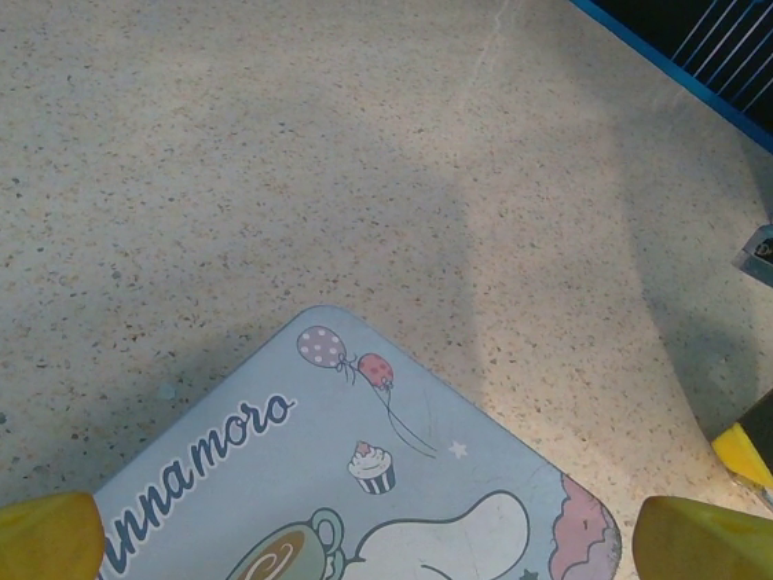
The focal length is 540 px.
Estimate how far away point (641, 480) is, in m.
0.273
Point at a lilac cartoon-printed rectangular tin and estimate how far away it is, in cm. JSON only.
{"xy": [372, 551], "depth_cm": 14.5}
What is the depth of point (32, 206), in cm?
27.8
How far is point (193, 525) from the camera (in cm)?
13.7
